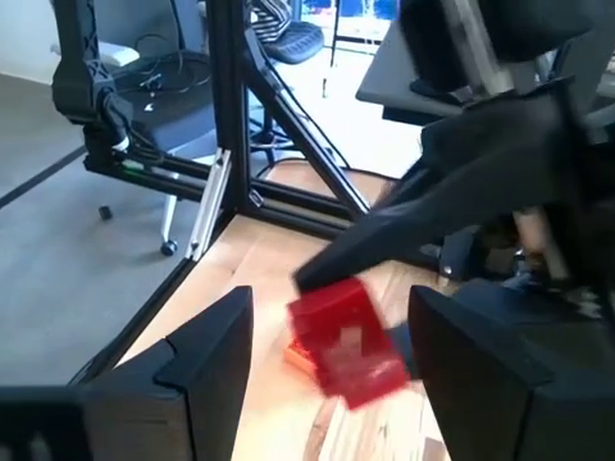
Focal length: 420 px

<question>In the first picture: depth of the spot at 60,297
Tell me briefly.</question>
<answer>The camera is 1.50 meters from the spot at 60,297.</answer>
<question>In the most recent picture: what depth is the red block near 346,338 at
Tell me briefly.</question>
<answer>That's 0.11 meters.</answer>
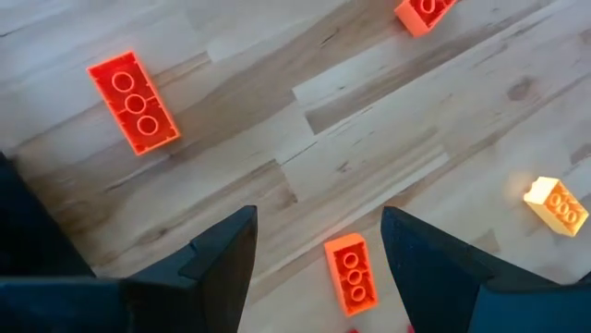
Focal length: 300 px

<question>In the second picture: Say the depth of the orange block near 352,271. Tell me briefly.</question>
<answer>The depth is 0.26 meters.</answer>
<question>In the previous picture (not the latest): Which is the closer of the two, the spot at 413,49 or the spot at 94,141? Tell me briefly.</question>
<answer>The spot at 413,49 sits closer.</answer>
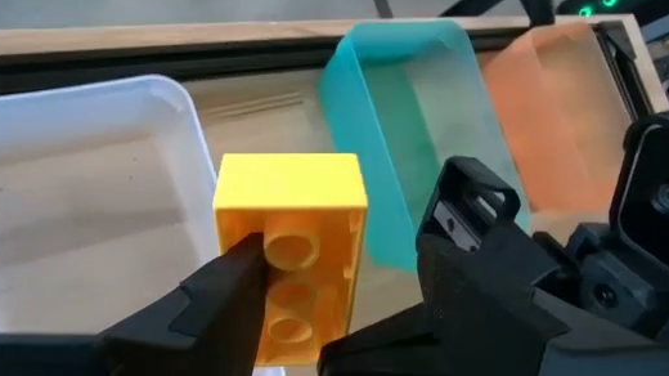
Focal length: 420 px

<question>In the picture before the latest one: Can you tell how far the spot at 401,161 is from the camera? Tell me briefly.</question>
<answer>It's about 0.29 meters away.</answer>
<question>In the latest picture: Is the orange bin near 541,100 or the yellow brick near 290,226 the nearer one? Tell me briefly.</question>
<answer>I'd say the yellow brick.</answer>
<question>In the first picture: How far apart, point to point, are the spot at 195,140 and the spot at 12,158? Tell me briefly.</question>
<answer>The distance is about 1.34 meters.</answer>
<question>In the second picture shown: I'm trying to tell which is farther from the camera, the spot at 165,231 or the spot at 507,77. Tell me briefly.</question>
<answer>That would be the spot at 507,77.</answer>
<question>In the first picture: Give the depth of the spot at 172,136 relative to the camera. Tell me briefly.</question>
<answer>1.42 meters, roughly.</answer>
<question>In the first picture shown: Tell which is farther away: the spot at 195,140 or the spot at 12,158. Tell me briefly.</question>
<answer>It's the spot at 12,158.</answer>
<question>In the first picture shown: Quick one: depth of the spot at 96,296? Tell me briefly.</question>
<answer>That's 1.52 meters.</answer>
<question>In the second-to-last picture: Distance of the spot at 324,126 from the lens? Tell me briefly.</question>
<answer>Looks like 0.26 meters.</answer>
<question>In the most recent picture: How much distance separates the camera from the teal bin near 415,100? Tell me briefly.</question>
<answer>Approximately 0.40 meters.</answer>
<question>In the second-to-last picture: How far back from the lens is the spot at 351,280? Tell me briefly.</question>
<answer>0.27 meters from the camera.</answer>
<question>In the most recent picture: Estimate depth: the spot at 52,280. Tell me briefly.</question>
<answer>0.23 meters.</answer>
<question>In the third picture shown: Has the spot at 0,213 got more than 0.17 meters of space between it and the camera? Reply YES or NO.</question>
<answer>YES.</answer>
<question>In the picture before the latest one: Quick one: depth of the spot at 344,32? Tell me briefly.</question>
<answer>Roughly 0.26 meters from the viewpoint.</answer>
